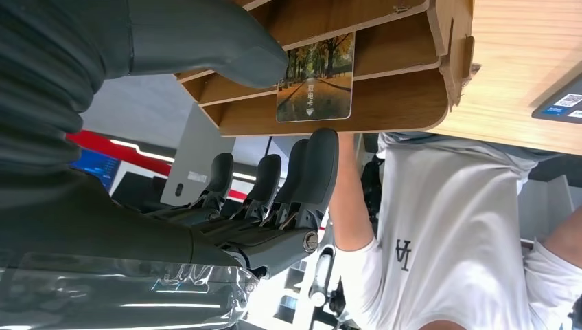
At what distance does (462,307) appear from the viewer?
517mm

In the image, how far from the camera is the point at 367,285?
592mm

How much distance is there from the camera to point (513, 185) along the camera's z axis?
21.53 inches

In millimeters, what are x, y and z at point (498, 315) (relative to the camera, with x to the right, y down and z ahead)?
(341, 246, 497)

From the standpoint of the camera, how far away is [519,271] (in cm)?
50.7

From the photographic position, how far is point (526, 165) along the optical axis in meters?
0.565

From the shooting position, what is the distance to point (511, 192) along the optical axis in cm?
54.4

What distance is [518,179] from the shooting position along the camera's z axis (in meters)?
0.553

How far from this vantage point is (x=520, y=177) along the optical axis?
21.88 inches

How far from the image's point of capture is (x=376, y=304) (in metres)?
0.599
